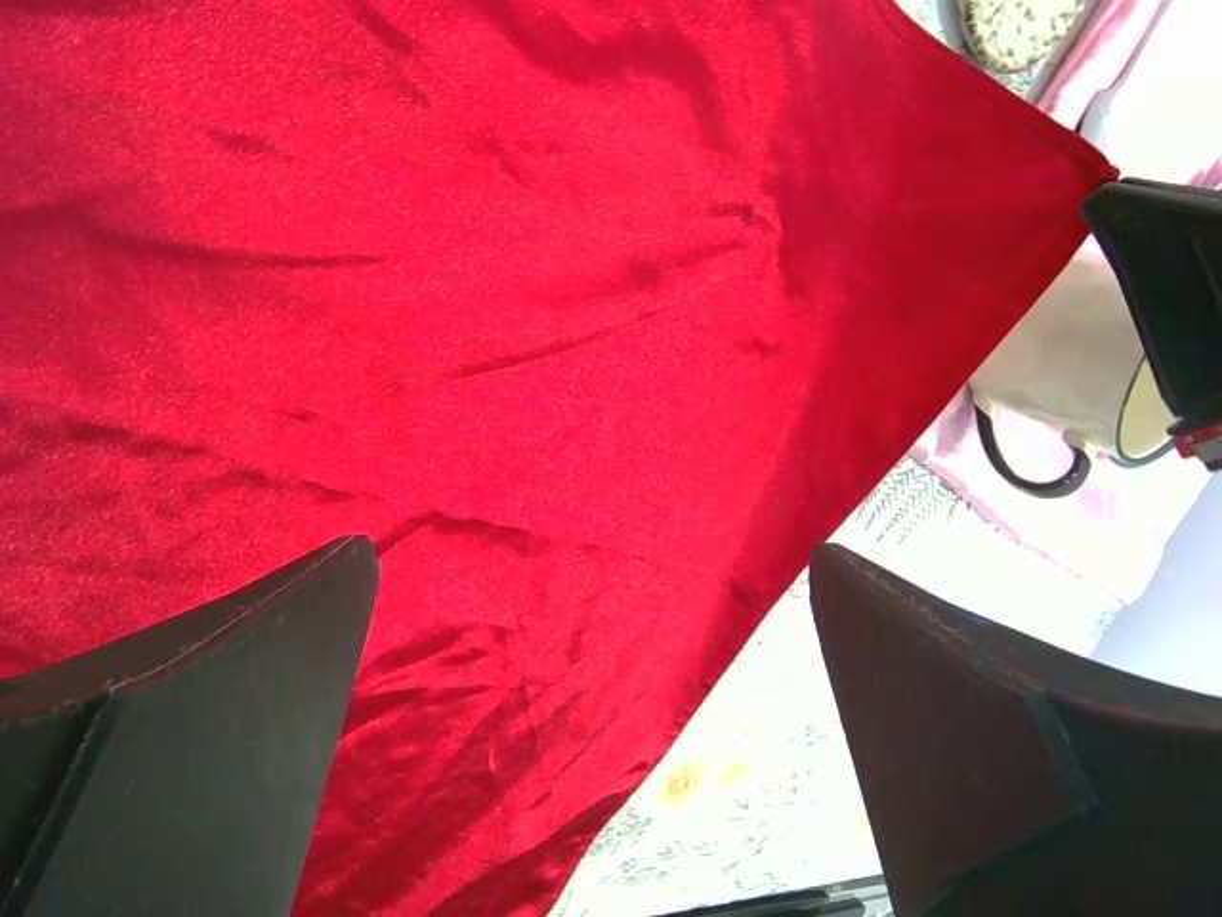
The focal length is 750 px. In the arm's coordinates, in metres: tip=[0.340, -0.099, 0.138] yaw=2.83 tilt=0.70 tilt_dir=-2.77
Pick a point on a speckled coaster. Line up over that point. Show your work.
Speckled coaster: pixel (1012, 37)
Going straight down, the gripper lands at: (389, 383)
Gap right in the image ≈ 0.270 m
Gap up in the image ≈ 0.107 m
Image right, in the arm's axes = (cos(yaw), sin(yaw)) = (cos(2.83), sin(2.83)) = (-0.952, 0.307)
Image up, in the arm's axes = (-sin(yaw), cos(yaw)) = (-0.307, -0.952)
Move = gap right · image right + gap up · image up = 0.270 · (-0.952, 0.307) + 0.107 · (-0.307, -0.952) = (-0.290, -0.019) m
New position = tip + move = (0.340, -0.099) + (-0.290, -0.019) = (0.050, -0.118) m
Distance to move = √((-0.290)² + (-0.019)²) = 0.291 m
Already lined up (within 0.02 m)? 0.291 ≥ 0.02, so no
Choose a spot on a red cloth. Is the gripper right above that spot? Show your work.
Red cloth: pixel (569, 297)
Going straight down, the gripper lands at: (389, 383)
Gap right in the image ≈ 0.065 m
Gap up in the image ≈ 0.020 m
Image right, in the arm's axes = (cos(yaw), sin(yaw)) = (cos(2.83), sin(2.83)) = (-0.952, 0.307)
Image up, in the arm's axes = (-sin(yaw), cos(yaw)) = (-0.307, -0.952)
Move = gap right · image right + gap up · image up = 0.065 · (-0.952, 0.307) + 0.020 · (-0.307, -0.952) = (-0.068, 0.001) m
New position = tip + move = (0.340, -0.099) + (-0.068, 0.001) = (0.272, -0.098) m
Distance to move = √((-0.068)² + 0.001²) = 0.068 m
Lined up (within 0.02 m)? 0.068 ≥ 0.02, so no
